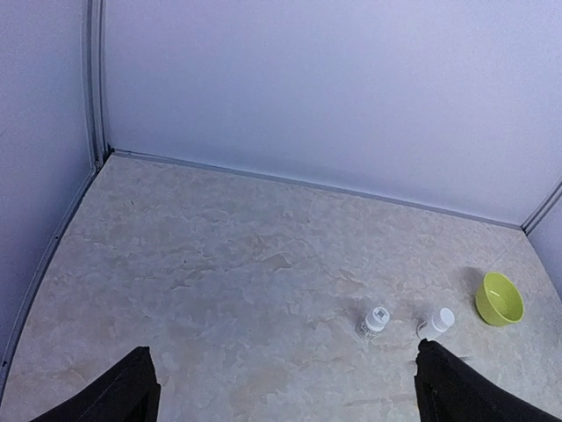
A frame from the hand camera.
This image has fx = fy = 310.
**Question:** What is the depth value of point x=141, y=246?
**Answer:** Its depth is about 0.415 m.

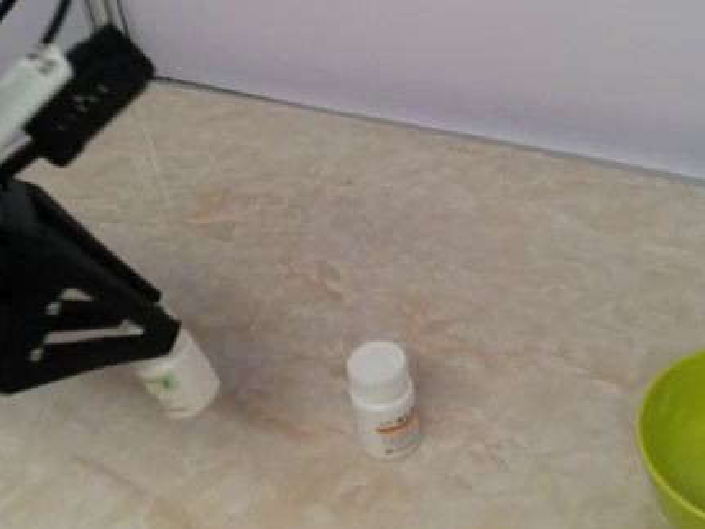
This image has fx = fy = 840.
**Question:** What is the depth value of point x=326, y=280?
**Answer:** Its depth is about 0.568 m.

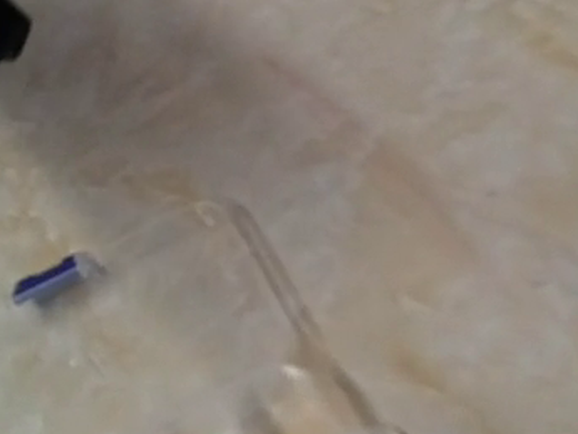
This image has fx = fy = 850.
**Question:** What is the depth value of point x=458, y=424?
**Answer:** Its depth is about 0.236 m.

